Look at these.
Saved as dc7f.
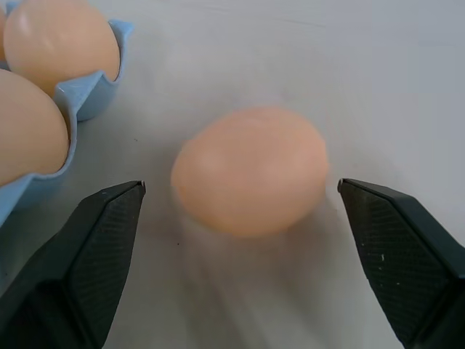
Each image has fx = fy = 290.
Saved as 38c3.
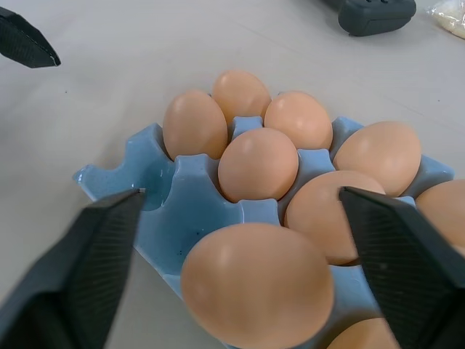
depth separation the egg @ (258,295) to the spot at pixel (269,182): 6.1cm
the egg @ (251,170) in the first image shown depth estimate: 8.2cm
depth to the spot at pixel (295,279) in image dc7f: 9.5cm
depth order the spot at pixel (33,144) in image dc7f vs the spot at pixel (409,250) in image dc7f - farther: The spot at pixel (33,144) in image dc7f
